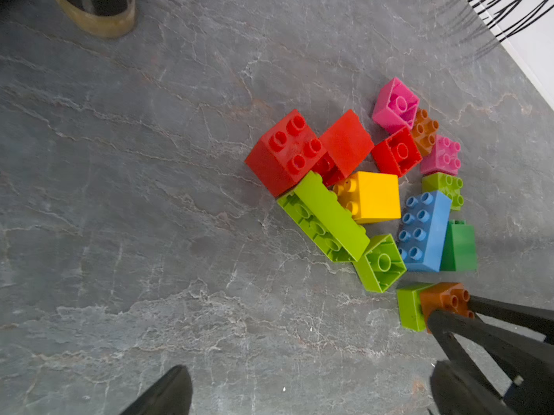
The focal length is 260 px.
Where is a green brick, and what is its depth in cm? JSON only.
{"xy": [379, 267], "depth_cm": 20.0}
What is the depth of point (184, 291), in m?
0.158
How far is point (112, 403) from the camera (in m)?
0.137
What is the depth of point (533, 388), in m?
0.145
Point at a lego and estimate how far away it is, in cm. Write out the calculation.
Position in the image: (309, 203)
Edge pixels: (296, 186), (359, 259)
Size in pixels = √((359 - 296)² + (259 - 186)²) = 96 px
Physical size ≈ 6.3 cm
Depth = focal length × physical size / size in pixels = 260 × 6.3 / 96 = 17.1 cm
